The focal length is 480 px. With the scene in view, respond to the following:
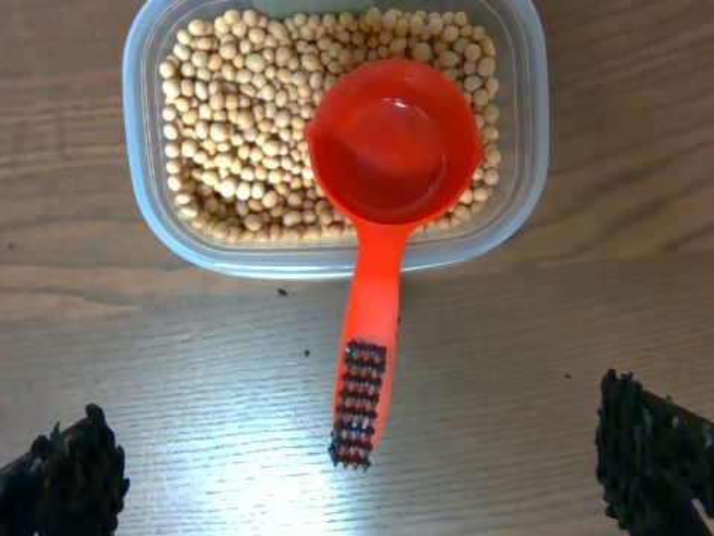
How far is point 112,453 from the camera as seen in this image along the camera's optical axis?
9.5 cm

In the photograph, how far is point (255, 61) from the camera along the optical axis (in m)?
0.20

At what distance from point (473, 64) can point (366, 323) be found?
115mm

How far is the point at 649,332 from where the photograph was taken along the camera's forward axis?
27.1 centimetres

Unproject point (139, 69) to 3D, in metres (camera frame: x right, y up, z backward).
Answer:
(-0.082, 0.074, -0.177)

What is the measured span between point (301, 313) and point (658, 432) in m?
0.20

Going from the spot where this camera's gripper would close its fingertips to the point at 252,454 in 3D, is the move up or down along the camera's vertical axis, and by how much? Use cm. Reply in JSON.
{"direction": "down", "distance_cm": 7.1}

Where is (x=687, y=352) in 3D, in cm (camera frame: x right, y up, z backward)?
(18.4, -4.7, -27.3)

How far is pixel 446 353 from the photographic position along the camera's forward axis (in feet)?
0.88

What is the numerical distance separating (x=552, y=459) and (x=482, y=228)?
16.0 cm

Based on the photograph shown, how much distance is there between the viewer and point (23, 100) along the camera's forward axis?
243mm

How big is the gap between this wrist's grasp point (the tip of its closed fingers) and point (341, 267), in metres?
0.11

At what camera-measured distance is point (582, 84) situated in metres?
0.25

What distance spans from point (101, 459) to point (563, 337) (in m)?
0.24

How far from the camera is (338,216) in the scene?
21.5 cm

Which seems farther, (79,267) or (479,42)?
(79,267)

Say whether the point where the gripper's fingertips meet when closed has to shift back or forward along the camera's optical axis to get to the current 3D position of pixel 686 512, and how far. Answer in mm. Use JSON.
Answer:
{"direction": "back", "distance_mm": 30}

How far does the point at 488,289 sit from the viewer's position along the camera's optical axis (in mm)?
265

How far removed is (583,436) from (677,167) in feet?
0.51

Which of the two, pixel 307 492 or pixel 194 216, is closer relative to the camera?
pixel 194 216

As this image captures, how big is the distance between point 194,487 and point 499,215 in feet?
0.73

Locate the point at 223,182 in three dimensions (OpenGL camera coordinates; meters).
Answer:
(-0.056, 0.036, -0.201)

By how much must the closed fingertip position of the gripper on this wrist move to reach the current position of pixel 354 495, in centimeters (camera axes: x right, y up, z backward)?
(0.2, -9.5, -18.1)

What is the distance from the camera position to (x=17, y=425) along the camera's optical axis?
263 mm

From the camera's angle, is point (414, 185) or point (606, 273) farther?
point (606, 273)
